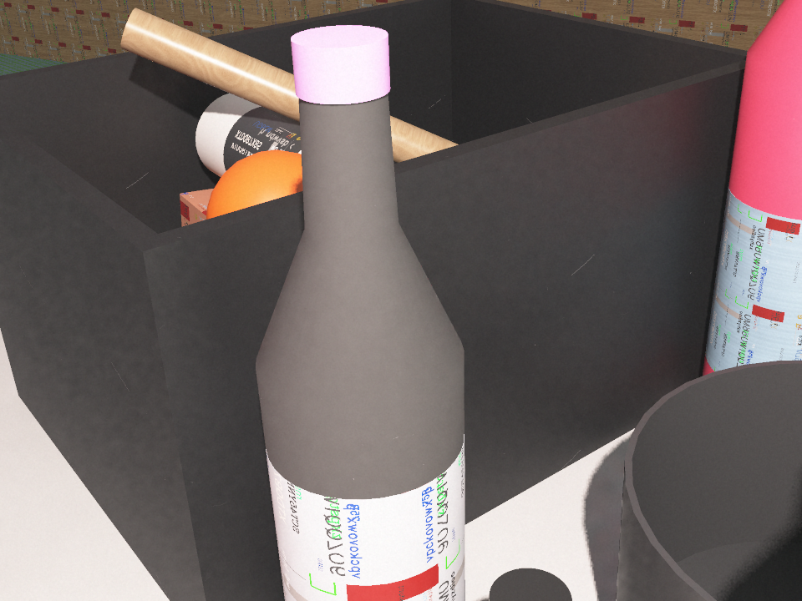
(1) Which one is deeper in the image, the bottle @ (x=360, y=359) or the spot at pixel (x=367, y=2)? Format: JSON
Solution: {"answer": "spot at pixel (x=367, y=2)"}
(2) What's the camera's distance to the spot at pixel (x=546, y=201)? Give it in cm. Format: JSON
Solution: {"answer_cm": 47.9}
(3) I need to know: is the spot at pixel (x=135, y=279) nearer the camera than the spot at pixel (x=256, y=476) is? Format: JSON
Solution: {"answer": true}
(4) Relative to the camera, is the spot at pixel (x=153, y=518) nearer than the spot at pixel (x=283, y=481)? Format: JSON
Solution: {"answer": false}
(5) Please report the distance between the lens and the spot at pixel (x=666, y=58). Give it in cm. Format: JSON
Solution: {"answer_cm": 61.1}
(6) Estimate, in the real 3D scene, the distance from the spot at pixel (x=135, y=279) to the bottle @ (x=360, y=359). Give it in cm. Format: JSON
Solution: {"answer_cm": 10.9}
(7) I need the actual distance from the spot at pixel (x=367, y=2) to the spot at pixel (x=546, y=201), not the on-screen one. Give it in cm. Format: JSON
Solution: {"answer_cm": 333.5}
